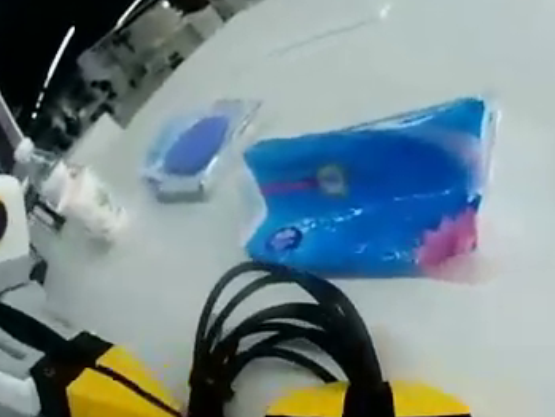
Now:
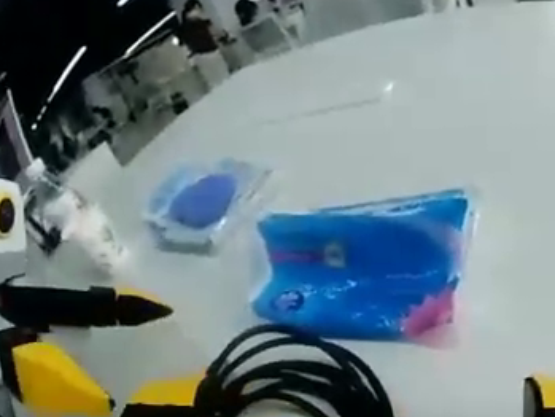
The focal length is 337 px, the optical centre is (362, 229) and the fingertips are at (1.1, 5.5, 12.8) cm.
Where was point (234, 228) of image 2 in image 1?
[226, 167]
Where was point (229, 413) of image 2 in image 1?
[225, 377]
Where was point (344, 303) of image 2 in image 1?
[347, 235]
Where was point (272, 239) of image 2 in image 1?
[262, 170]
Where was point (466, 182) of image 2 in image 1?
[481, 89]
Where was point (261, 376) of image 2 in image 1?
[255, 329]
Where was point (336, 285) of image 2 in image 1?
[337, 215]
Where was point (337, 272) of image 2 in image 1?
[338, 200]
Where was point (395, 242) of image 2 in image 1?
[401, 158]
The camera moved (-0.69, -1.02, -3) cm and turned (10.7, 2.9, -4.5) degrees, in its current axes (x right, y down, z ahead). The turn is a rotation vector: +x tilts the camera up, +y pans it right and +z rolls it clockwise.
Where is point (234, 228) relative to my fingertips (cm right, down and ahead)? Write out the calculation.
In image 1: (226, 167)
Lens distortion: small
Without the rotation = (226, 167) rotated by (-10.7, -2.9, 4.5) degrees = (212, 219)
Shift in x = 212 - 234 = -22 px
Pixels from centre = 212 - 362 = -150 px
Depth = (focal length × move right - pixels from centre × move ahead) / shift = (337 × (-0.69) - (-150) × (-3)) / (-22) = (-232.53 - 450) / (-22) = -682.53 / (-22) = 31.0 cm
Right of the camera ≈ -12.4 cm
Down from the camera ≈ -0.1 cm
From the fingertips = (right, down, depth) - fingertips = (-12.4, -0.1, 31.0) - (1.1, 5.5, 12.8) = (-13.5, -5.6, 18.2) cm
If I closed now, would that point be between the fingertips? no
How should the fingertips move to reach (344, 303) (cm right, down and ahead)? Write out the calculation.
In image 1: (347, 235)
Lens distortion: small
Without the rotation = (347, 235) rotated by (-10.7, -2.9, 4.5) degrees = (326, 297)
Shift in x = 326 - 344 = -18 px
Pixels from centre = 326 - 362 = -36 px
Depth = (focal length × move right - pixels from centre × move ahead) / shift = (337 × (-0.69) - (-36) × (-3)) / (-18) = (-232.53 - 108) / (-18) = -340.53 / (-18) = 18.9 cm
Right of the camera = (x - centre x) × depth / focal length = (344 - 362) × 18.9 / 337 = -1.0 cm
Down from the camera = (y - centre y) × depth / focal length = (303 - 229) × 18.9 / 337 = 4.2 cm
From the fingertips = (right, down, depth) - fingertips = (-1.0, 4.2, 18.9) - (1.1, 5.5, 12.8) = (-2.1, -1.3, 6.1) cm
If I closed now, would that point be between the fingertips? no
